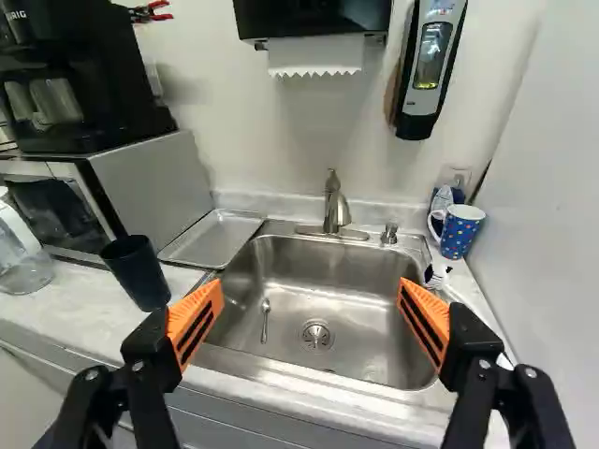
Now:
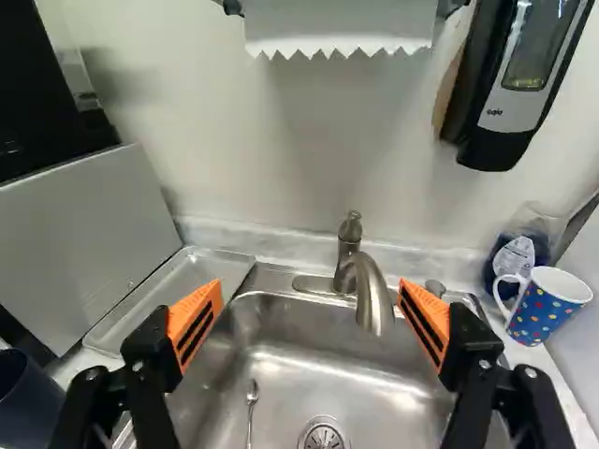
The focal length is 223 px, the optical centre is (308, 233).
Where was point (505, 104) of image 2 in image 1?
[416, 98]
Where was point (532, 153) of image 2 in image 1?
[448, 130]
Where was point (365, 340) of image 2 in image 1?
[346, 268]
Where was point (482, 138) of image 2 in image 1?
[405, 119]
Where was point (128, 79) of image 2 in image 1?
[181, 85]
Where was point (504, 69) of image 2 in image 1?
[412, 77]
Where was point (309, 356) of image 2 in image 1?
[306, 284]
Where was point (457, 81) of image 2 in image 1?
[395, 85]
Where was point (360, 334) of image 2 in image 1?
[342, 263]
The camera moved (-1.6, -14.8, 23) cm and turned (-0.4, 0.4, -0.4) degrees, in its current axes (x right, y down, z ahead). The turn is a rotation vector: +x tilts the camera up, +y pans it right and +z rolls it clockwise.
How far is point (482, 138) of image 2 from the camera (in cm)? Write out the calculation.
Same point in image 1: (405, 119)
Lens distortion: small
With the camera's turn undone = (405, 119) rotated by (0.4, -0.4, 0.4) degrees = (404, 118)
Shift in x = 404 − 482 = -78 px
Pixels from centre = 404 − 308 = 96 px
Depth = (focal length × move right − pixels from centre × move ahead) / shift = (223 × (-1.6) − 96 × 23) / (-78) = (-356.8 − 2208) / (-78) = -2564.8 / (-78) = 32.9 cm
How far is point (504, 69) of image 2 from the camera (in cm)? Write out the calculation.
Same point in image 1: (412, 77)
Lens distortion: too large to triangulate
Depth by eye ≈ 28.4 cm
